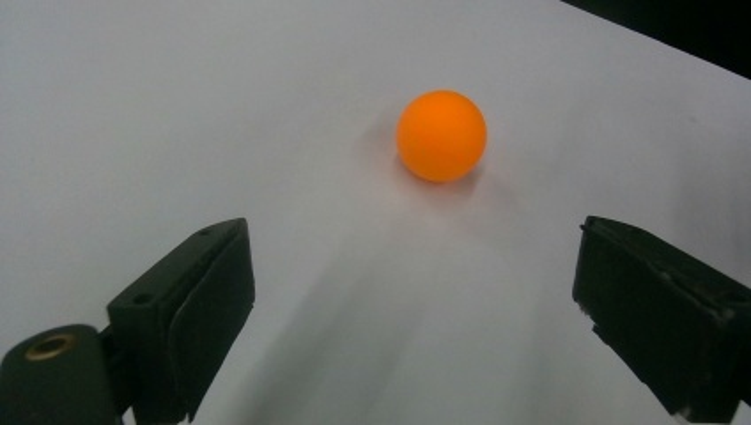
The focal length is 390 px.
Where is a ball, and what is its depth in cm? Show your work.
Location: (441, 135)
Endpoints: (441, 91), (441, 183)
Span in the image = 183 - 91 = 92 px
Actual span ≈ 3.9 cm
Depth = focal length * actual span / span in the image = 390 * 3.9 / 92 = 16.5 cm
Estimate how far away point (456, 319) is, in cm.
14.6
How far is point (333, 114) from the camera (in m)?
0.197
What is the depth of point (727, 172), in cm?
22.2
